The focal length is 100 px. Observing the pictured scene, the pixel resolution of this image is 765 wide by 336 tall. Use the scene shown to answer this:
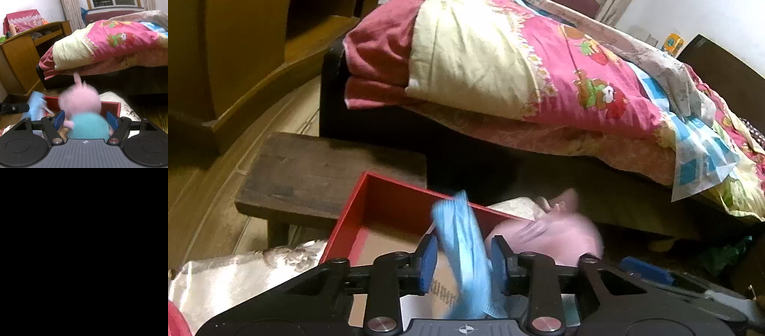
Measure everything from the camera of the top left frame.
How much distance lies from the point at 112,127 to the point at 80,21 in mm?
2700

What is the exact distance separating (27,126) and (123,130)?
0.081 meters

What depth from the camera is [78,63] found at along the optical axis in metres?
0.366

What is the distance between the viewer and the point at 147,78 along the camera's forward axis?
0.359 meters

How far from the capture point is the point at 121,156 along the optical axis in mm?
36

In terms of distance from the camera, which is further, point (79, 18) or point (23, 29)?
point (79, 18)

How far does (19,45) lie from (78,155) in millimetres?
893

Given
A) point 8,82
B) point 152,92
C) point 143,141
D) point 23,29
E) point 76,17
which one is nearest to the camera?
point 143,141

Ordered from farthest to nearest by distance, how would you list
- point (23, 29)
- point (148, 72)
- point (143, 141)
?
1. point (23, 29)
2. point (148, 72)
3. point (143, 141)

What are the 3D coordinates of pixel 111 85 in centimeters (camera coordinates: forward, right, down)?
(42.6, 12.6, 0.5)

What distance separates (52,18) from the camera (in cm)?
174.8

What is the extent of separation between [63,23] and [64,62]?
125.0 centimetres

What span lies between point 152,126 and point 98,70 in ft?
1.091

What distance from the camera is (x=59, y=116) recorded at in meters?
0.109

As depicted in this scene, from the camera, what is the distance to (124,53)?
1.014 ft

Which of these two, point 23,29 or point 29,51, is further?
point 23,29

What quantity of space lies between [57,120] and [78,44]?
1.054 feet

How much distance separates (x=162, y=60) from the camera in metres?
0.290

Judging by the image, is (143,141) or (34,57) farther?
(34,57)

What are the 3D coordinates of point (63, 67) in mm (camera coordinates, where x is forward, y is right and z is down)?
(395, -88, -70)

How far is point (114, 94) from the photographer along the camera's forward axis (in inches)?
13.78

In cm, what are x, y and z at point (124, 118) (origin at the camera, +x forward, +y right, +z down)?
(9.0, 4.3, 3.6)

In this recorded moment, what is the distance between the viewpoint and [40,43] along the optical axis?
87.6 centimetres
